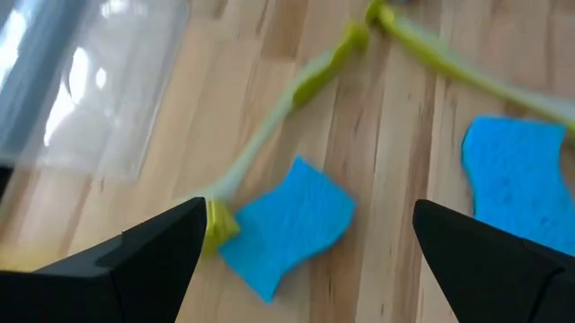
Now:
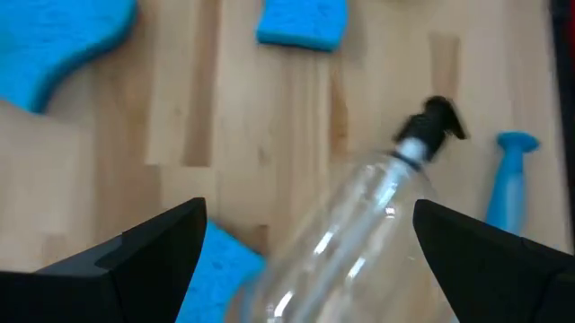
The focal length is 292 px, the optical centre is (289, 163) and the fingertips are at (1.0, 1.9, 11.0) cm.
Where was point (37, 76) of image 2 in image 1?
[277, 274]
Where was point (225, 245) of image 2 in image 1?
out of view
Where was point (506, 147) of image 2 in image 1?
out of view
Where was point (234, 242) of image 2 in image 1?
out of view
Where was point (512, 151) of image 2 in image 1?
out of view
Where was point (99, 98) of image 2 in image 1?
[314, 291]
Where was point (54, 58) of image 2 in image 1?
[292, 258]
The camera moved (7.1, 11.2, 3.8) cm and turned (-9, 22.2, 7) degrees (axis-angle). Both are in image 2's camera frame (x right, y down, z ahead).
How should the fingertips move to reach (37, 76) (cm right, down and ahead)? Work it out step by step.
Match in image 1: (277, 274)
Lens distortion: small
With the camera's turn undone = (277, 274) rotated by (9, -22.2, -7) degrees = (171, 239)
Shift in y = 239 - 76 = 163 px
Pixels from centre = 239 - 163 = 76 px
Depth = (focal length · move down - pixels from centre · move ahead) / shift = (292 · 11.2 - 76 · 3.8) / 163 = (3270.4 - 288.8) / 163 = 2981.6 / 163 = 18.3 cm
Right of the camera ≈ -16.0 cm
Down from the camera ≈ -5.6 cm
From the fingertips = (right, down, depth) - fingertips = (-16.0, -5.6, 18.3) - (1.0, 1.9, 11.0) = (-17.0, -7.5, 7.3) cm
Would closing now pinch that exact spot? no
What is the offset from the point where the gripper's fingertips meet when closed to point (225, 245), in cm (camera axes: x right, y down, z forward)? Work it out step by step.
Match in image 1: out of view, so can't triangulate
Estimated depth ≈ 18.8 cm
Right of the camera = (x - centre x) · depth / focal length = (225 - 289) · 18.8 / 292 = -4.1 cm
Down from the camera = (y - centre y) · depth / focal length = (245 - 163) · 18.8 / 292 = 5.3 cm
From the fingertips = (right, down, depth) - fingertips = (-4.1, 5.3, 18.8) - (1.0, 1.9, 11.0) = (-5.1, 3.4, 7.8) cm
Would closing now pinch that exact spot? no
